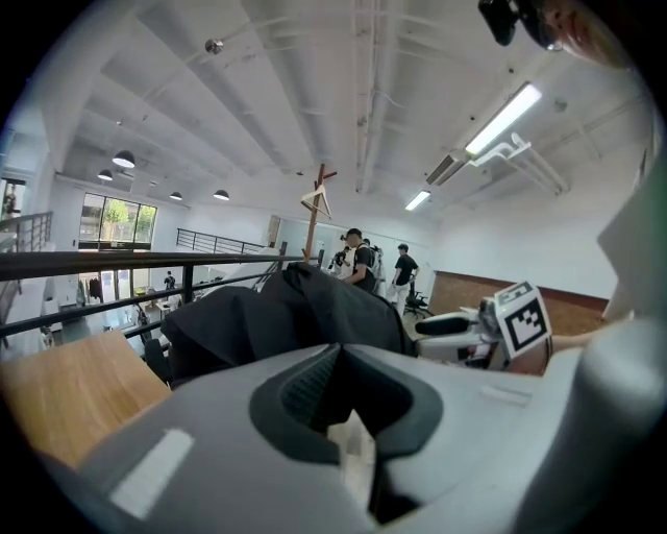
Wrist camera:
> Which lies at a shorter distance from the camera: the point at <361, 138> or the point at <423, 260>?
point at <361, 138>
> Could you estimate how far the point at <393, 152> is from the camera in meters? Just the number.
2.67
> camera to the point at <380, 154> distance pls
(in meters) Just the number.
2.87
> I'm trying to figure out if the point at <199, 194> or the point at <245, 154> is closer to the camera. Which?
point at <245, 154>
